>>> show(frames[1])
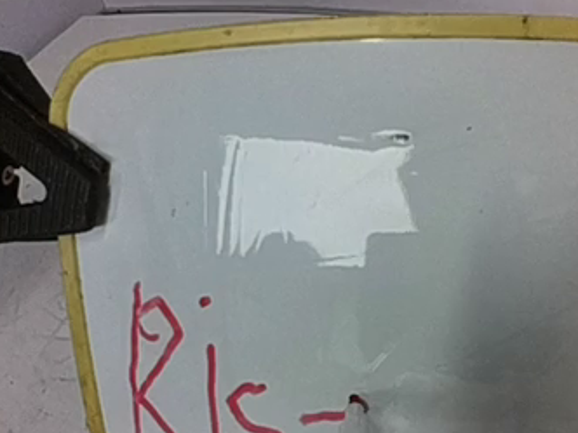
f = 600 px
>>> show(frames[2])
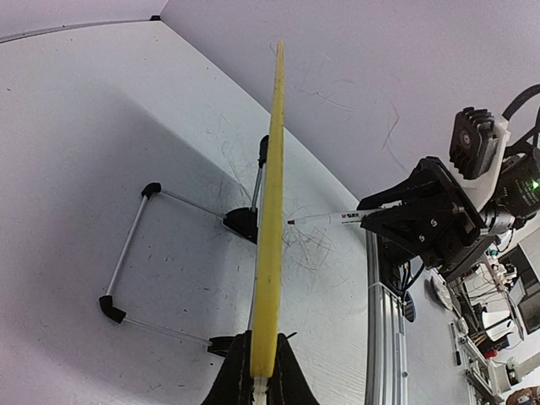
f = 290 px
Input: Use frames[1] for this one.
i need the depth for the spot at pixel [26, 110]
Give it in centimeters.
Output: That's 15.5 cm.
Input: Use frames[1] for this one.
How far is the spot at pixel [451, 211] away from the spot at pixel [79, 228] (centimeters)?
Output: 9.6 cm
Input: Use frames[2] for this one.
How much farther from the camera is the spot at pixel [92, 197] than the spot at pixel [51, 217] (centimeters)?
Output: My estimate is 4.1 cm.
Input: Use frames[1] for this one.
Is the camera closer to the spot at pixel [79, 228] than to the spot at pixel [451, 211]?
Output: nope
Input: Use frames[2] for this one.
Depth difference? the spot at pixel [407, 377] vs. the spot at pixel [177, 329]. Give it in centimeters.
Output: It's 15.4 cm farther away.
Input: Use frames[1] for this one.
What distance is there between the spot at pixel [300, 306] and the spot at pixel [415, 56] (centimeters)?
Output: Just about 6.7 cm.
